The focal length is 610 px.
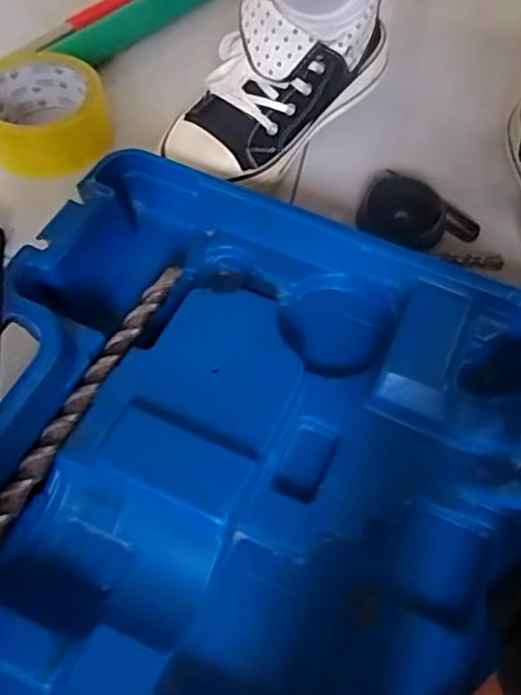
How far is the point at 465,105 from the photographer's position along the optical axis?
71.9 centimetres

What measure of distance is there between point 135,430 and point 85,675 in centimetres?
12.5

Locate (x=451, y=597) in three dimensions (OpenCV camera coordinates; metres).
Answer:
(0.107, 0.140, 0.332)

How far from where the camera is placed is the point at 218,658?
32.6cm

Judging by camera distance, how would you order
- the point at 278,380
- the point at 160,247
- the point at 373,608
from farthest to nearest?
the point at 160,247
the point at 278,380
the point at 373,608

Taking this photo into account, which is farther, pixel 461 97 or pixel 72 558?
pixel 461 97

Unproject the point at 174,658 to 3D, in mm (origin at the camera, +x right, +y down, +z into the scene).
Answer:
(-44, 161, 321)

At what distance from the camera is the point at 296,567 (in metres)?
0.348

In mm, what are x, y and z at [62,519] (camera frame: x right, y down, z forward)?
(-112, 98, 357)

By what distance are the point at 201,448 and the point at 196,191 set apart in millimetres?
196

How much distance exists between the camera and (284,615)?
0.335m

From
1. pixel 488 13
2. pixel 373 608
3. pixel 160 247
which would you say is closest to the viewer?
pixel 373 608

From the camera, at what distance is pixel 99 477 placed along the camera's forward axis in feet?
1.142

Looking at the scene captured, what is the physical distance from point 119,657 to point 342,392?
0.194 meters

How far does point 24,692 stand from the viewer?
303 mm

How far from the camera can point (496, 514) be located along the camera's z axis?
13.87 inches

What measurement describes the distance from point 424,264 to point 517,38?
1.475 feet

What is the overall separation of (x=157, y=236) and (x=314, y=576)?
0.271m

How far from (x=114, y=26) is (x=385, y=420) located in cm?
45.1

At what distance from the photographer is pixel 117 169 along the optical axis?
0.446 meters

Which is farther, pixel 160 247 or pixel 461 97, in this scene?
pixel 461 97

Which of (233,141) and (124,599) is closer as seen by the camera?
(124,599)

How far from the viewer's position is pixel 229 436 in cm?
36.0
